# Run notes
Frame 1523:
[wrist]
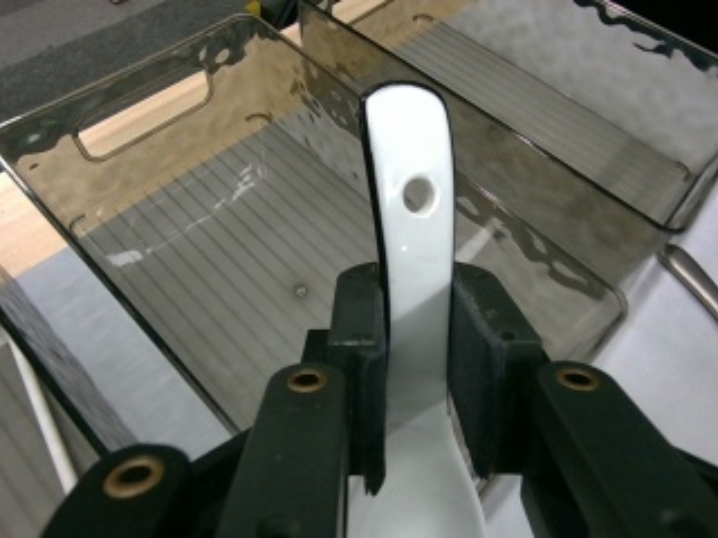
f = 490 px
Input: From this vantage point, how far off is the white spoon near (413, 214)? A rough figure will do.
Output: ~8 centimeters.
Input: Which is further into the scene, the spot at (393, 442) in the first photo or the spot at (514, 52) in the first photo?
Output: The spot at (514, 52) in the first photo.
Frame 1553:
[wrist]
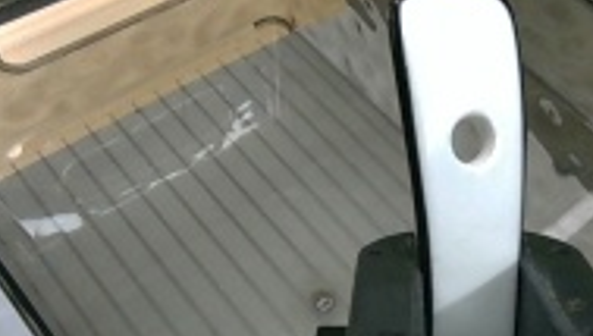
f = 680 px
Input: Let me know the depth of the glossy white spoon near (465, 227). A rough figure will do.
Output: ~8 centimeters.
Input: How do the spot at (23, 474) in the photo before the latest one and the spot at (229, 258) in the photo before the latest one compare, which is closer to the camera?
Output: The spot at (23, 474) in the photo before the latest one.
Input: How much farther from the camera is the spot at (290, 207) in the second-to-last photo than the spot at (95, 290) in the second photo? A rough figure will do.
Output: 6 centimeters.
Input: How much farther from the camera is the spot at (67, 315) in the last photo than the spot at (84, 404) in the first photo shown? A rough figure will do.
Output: 5 centimeters.
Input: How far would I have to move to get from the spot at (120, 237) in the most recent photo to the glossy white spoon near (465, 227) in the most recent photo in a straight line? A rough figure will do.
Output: ~20 centimeters.
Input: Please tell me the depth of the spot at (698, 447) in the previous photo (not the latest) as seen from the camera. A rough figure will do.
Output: ~25 centimeters.
